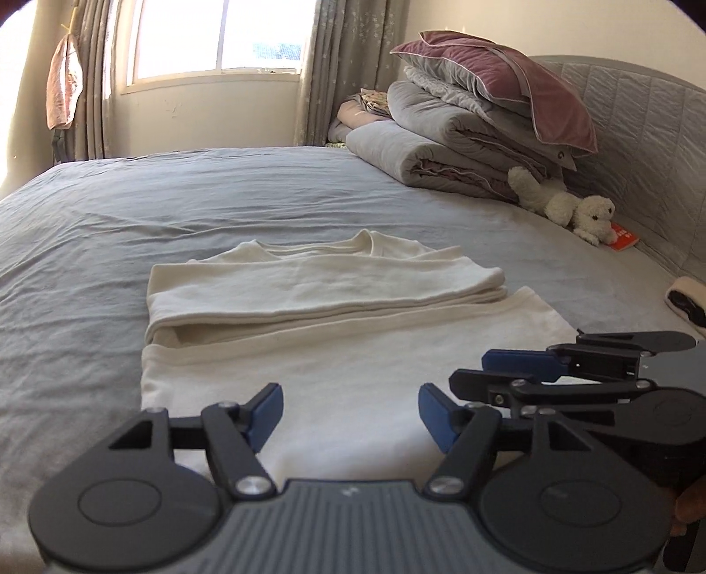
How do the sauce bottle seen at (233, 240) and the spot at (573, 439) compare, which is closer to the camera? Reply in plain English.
I'd need a view that shows the sauce bottle, and this one doesn't.
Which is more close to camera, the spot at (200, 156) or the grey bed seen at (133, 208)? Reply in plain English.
Should be the grey bed seen at (133, 208).
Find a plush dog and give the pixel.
(569, 205)
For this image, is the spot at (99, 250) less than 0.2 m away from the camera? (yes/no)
No
